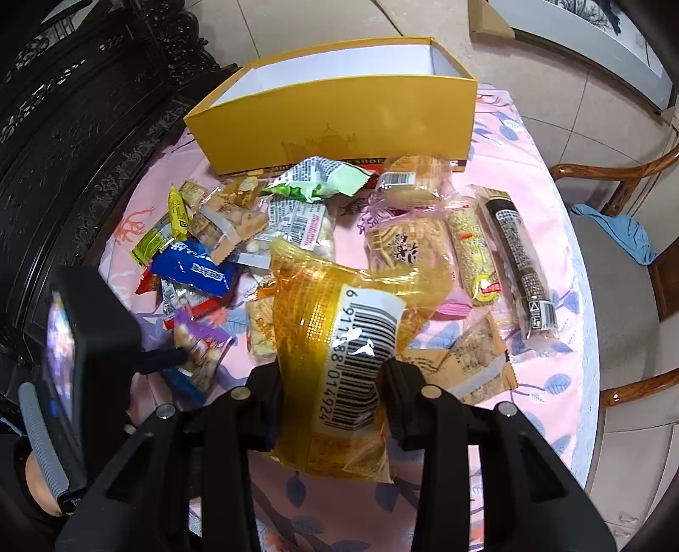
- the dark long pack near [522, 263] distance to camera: 0.170 m
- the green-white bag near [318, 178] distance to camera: 0.221 m
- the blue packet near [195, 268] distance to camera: 0.210 m
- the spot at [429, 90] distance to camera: 0.181 m
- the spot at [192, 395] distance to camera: 0.191 m
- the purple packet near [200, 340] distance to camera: 0.204 m
